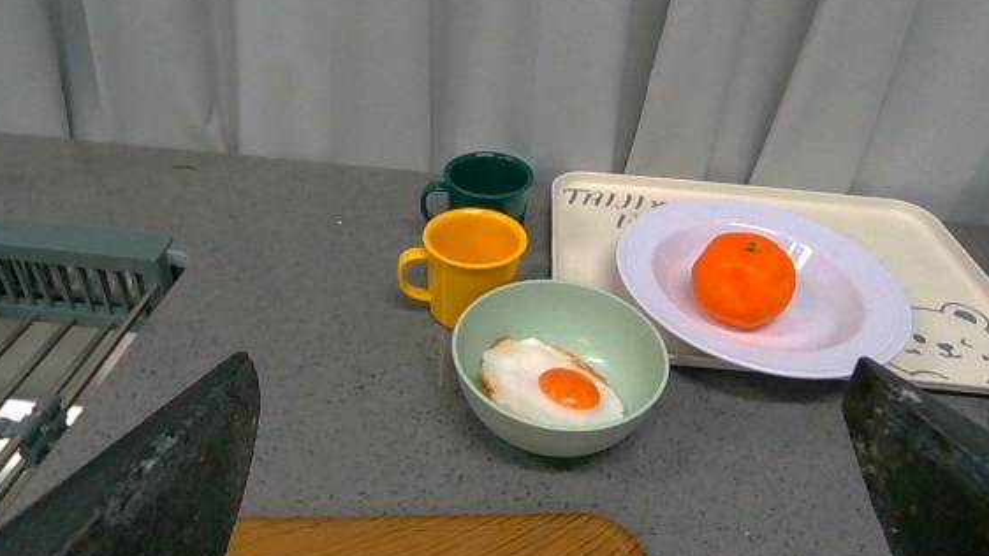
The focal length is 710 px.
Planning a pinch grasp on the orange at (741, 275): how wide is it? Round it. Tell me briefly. Around 3 inches across.
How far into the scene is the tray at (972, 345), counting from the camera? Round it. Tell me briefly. I'd estimate 22 inches.
